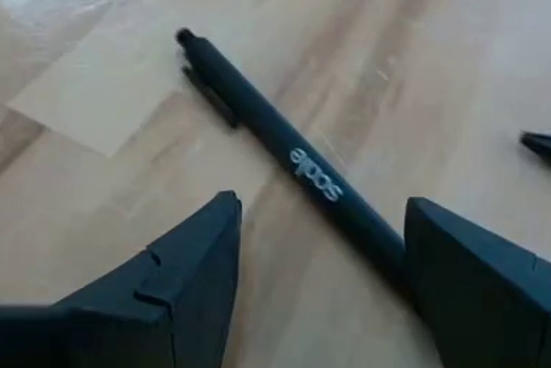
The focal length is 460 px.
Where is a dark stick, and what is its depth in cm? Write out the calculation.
Position in the image: (239, 103)
Endpoints: (289, 172), (314, 148)
Apparent size = √((314 − 289)² + (172 − 148)²) = 35 px
True size ≈ 1.0 cm
Distance = focal length × true size / apparent size = 460 × 1.0 / 35 = 13.1 cm
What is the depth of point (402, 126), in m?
0.147
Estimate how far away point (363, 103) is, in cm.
15.2
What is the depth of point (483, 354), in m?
0.071
